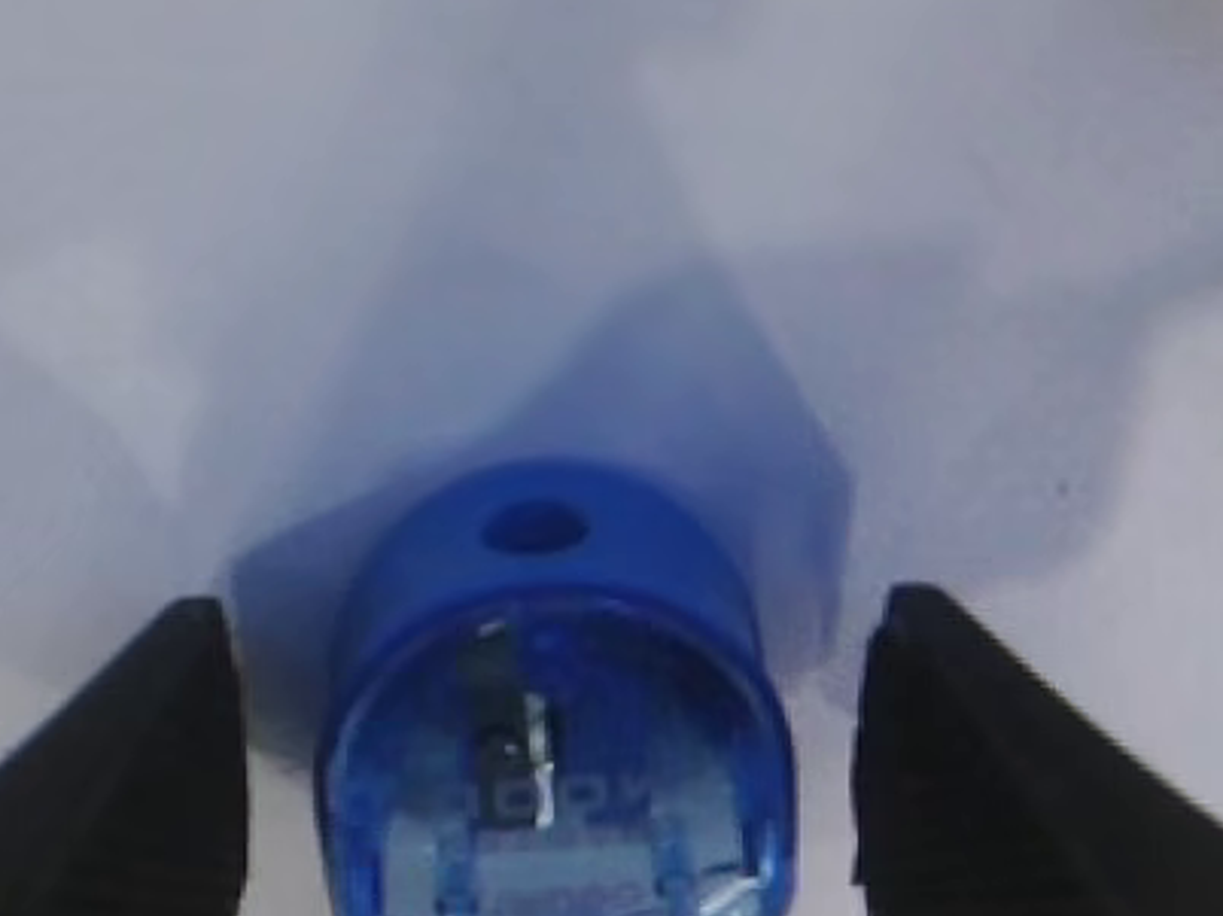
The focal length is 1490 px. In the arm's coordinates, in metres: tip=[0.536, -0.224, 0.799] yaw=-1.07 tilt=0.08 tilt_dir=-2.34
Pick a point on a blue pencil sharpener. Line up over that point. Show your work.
Blue pencil sharpener: pixel (555, 731)
Spot straight below the gripper: (544, 635)
Gap right in the image ~ 0.001 m
Gap up in the image ~ 0.003 m
Image right, in the arm's axes = (cos(yaw), sin(yaw)) = (cos(-1.07), sin(-1.07)) = (0.480, -0.877)
Image up, in the arm's axes = (-sin(yaw), cos(yaw)) = (0.877, 0.480)
Move = gap right * image right + gap up * image up = 0.001 * (0.480, -0.877) + 0.003 * (0.877, 0.480) = (0.003, 0.001) m
New position = tip + move = (0.536, -0.224) + (0.003, 0.001) = (0.539, -0.223) m
Length of the move = sqrt(0.003**2 + 0.001**2) = 0.003 m
Lined up already (within 0.02 m)? 0.003 < 0.02, so yes
